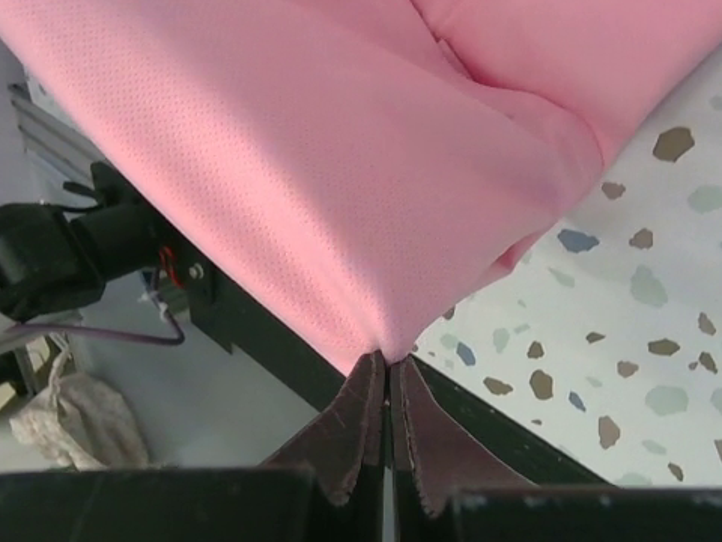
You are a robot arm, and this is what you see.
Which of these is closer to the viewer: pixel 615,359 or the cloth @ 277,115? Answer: cloth @ 277,115
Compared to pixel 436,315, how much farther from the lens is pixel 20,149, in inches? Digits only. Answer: 23.5
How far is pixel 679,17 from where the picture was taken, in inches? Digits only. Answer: 7.7
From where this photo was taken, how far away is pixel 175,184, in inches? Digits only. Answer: 6.1
